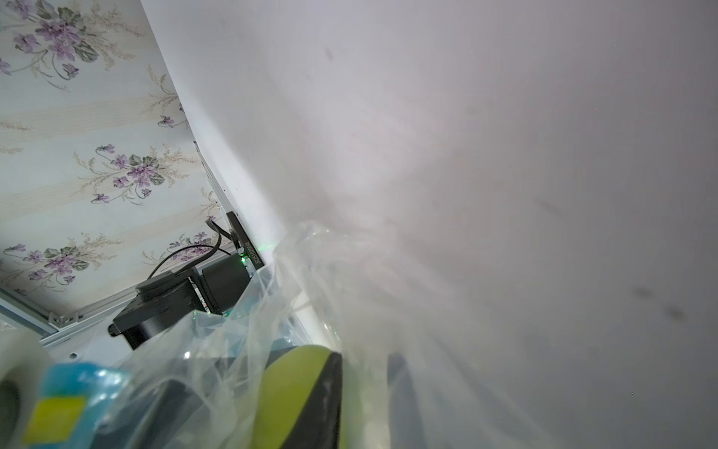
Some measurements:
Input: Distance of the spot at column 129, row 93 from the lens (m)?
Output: Roughly 0.423 m.
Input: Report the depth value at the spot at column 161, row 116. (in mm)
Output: Roughly 463 mm.
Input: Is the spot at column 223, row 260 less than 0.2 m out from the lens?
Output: No.
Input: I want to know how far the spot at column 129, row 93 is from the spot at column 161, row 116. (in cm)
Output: Roughly 4.9 cm.
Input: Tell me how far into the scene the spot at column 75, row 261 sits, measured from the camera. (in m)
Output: Roughly 0.506 m.
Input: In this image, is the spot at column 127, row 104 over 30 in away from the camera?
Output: No.
